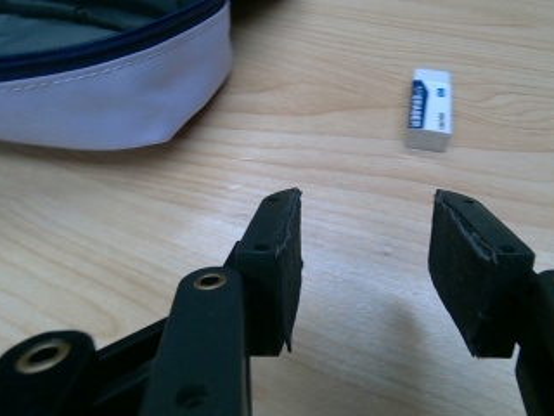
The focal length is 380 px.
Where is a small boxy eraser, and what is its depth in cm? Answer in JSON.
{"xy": [431, 117], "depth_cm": 15.6}
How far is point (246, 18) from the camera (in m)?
0.22
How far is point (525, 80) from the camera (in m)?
0.19
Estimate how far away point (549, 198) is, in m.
0.15
